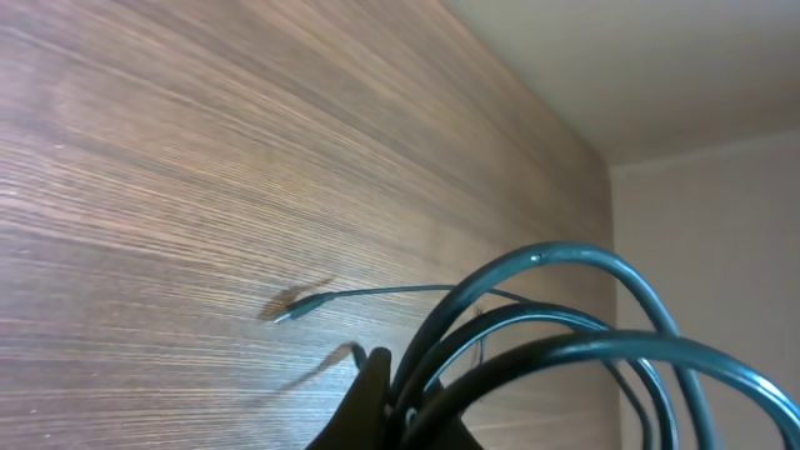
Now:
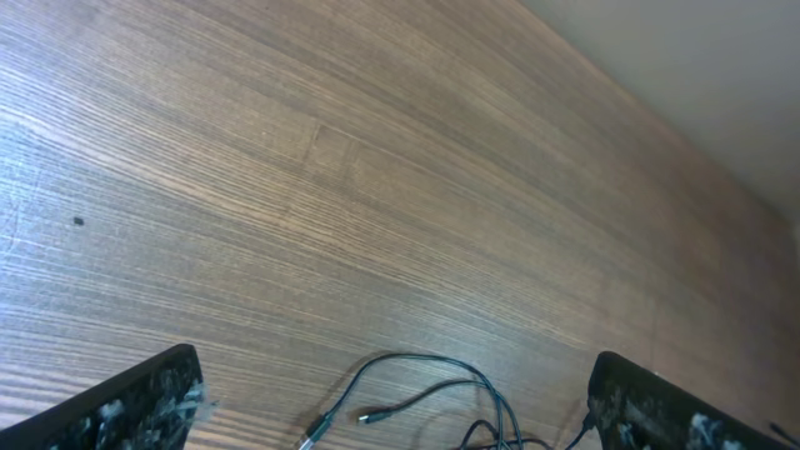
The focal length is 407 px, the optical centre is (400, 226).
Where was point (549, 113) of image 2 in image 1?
[373, 39]
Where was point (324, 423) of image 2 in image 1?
out of view
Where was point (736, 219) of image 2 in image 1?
[566, 162]
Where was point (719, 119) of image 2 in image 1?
[551, 61]
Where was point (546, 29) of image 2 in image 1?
out of view
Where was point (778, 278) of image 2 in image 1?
[597, 215]
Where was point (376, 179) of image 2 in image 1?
[107, 108]
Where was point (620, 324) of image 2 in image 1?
[452, 272]
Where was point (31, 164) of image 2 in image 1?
out of view
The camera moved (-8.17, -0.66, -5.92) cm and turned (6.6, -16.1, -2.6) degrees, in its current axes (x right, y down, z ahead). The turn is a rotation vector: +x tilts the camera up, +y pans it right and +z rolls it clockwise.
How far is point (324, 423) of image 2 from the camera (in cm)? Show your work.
Same point in image 1: out of view, so can't triangulate
Estimated depth ~ 29.2 cm
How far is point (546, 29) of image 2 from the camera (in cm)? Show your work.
Same point in image 1: out of view, so can't triangulate
Estimated depth ~ 52.3 cm
